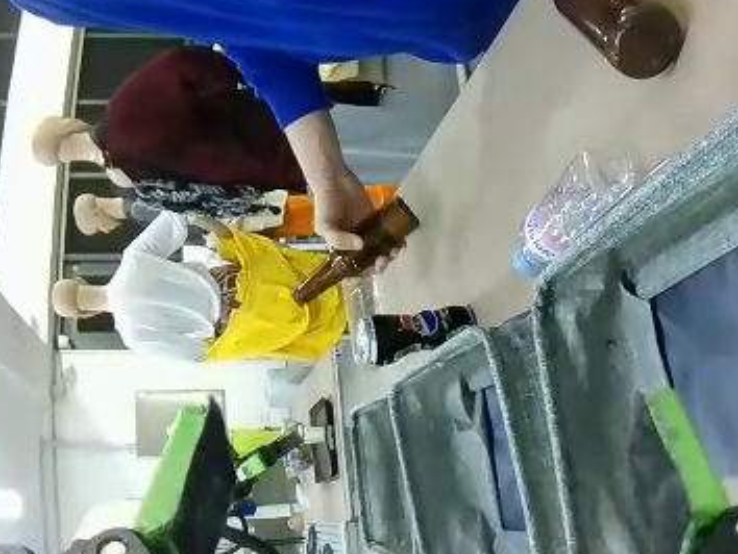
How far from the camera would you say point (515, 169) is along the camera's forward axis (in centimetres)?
72.8

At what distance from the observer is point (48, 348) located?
5592mm

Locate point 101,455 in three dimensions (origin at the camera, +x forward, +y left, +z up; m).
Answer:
(5.364, 2.020, -1.361)

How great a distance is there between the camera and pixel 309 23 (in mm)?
735

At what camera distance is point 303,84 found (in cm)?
94.6

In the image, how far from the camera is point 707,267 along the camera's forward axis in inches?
17.39

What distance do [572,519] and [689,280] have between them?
0.18m

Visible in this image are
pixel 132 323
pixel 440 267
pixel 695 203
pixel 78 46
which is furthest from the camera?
pixel 78 46

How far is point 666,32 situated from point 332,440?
2.09 metres

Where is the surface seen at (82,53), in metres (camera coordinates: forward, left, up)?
(4.964, 2.067, 1.564)

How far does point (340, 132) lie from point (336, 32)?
154.0 centimetres

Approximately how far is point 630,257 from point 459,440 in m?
0.40

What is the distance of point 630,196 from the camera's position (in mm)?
397

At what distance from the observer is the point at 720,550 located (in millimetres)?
89

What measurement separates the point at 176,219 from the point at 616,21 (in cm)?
235.4

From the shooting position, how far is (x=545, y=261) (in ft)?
1.95

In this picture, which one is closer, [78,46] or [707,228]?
[707,228]

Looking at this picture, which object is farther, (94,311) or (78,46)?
(78,46)

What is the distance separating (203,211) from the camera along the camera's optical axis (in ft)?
7.92

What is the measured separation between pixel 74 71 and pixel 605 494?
530.8 centimetres

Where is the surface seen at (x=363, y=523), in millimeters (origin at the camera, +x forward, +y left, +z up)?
(1098, 10, -373)

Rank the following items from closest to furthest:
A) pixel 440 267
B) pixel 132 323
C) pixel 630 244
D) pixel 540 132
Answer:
pixel 630 244
pixel 540 132
pixel 440 267
pixel 132 323

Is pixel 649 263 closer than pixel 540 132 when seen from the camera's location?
Yes
